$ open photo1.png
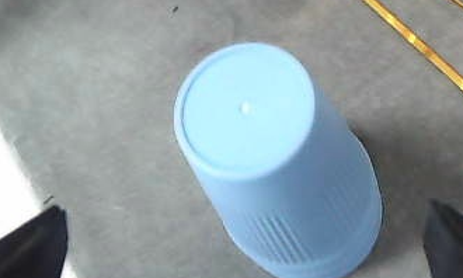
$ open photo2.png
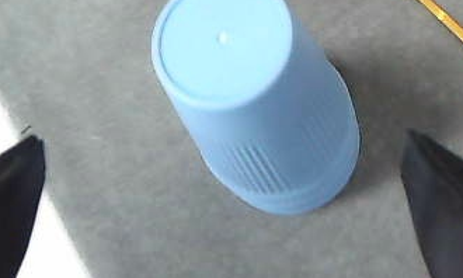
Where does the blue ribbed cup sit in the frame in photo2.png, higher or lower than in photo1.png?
higher
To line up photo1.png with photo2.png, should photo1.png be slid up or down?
up
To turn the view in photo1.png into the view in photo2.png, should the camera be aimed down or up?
down
